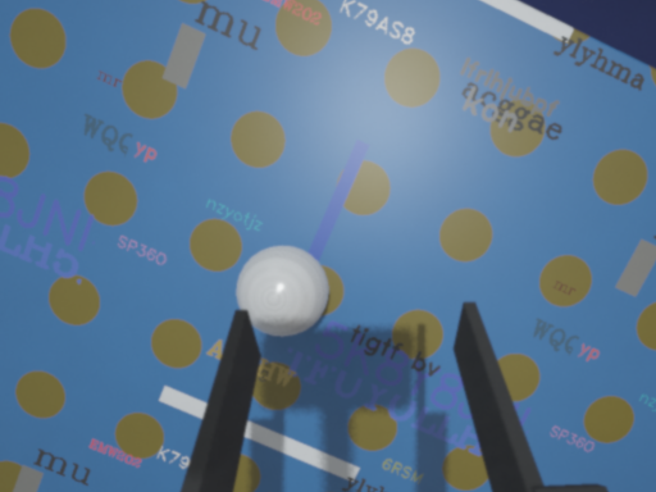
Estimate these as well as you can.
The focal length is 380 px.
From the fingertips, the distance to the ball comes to 42 millimeters.
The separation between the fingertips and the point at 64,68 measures 185 millimeters.
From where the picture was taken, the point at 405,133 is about 181 millimeters away.
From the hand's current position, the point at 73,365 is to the left.
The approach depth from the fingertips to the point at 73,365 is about 42 millimeters.
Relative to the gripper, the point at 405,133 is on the right.
